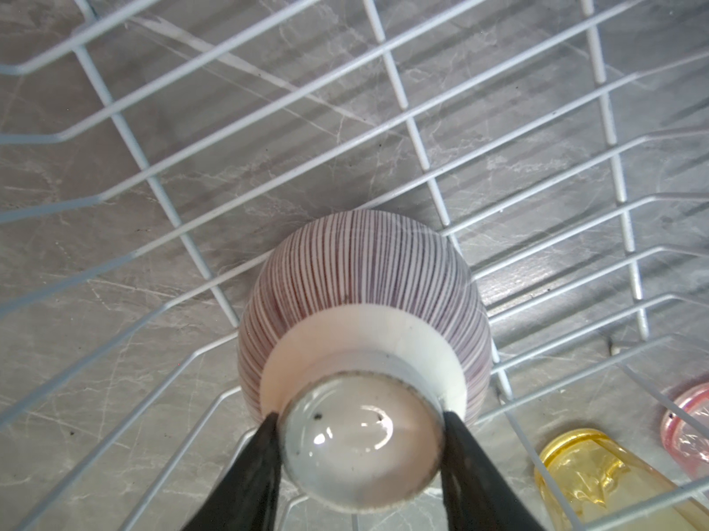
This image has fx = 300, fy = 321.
- Depth check: which is nearer the camera, the spot at (218,502) or the spot at (708,437)?
- The spot at (218,502) is nearer.
- For the spot at (260,481) and the spot at (9,100), whose distance to the camera is larger?
- The spot at (9,100) is the more distant one.
- Tell me how far it is between the spot at (708,437) and the spot at (119,455). I need it in cm.
- The distance is about 37.5 centimeters.
